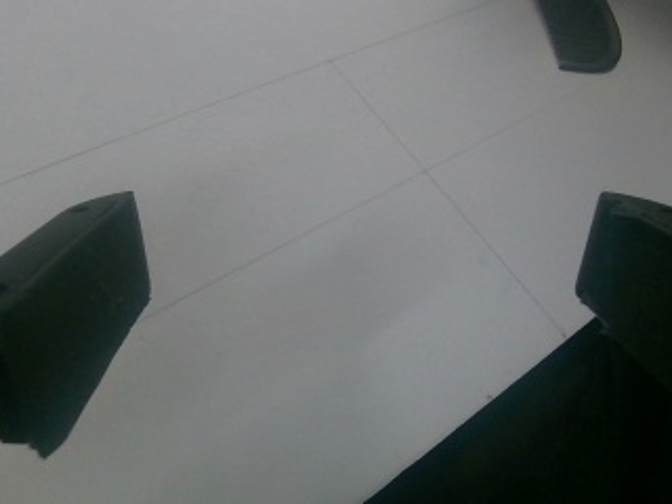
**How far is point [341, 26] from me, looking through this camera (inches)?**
11.4 in

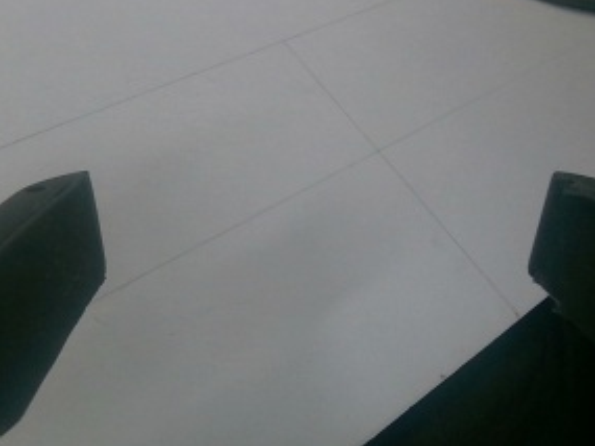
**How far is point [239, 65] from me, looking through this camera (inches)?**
10.2 in

